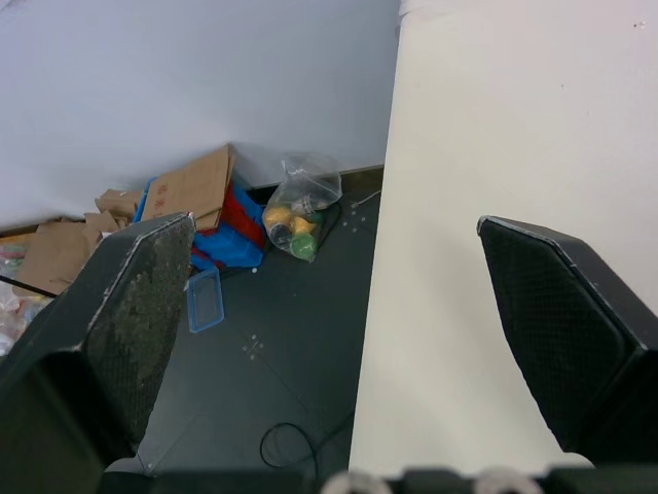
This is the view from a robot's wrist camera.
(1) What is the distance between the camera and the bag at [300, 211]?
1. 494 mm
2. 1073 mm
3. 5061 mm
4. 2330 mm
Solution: 2.
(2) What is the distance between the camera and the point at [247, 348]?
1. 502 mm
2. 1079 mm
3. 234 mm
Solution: 2.
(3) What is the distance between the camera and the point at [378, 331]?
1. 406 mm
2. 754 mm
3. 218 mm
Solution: 3.
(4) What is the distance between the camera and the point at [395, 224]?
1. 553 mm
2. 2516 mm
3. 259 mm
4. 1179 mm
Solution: 3.
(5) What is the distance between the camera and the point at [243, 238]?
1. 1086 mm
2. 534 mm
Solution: 1.
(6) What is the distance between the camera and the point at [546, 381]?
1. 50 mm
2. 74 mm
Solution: 2.
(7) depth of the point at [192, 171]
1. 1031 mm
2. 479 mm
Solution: 1.
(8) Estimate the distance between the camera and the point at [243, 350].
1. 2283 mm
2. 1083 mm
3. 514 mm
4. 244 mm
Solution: 2.
